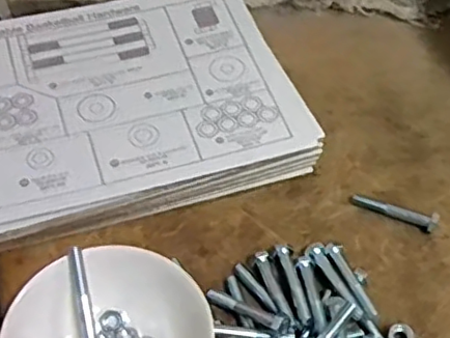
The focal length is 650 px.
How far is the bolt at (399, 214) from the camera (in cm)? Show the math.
Edge pixels: (350, 202), (438, 223)
Real size ≈ 7.5 cm
Size in pixels = sqrt((438 - 350)^2 + (223 - 202)^2) = 90 px
Distance from the camera = focal length * real size / size in pixels = 650 * 7.5 / 90 = 54.2 cm
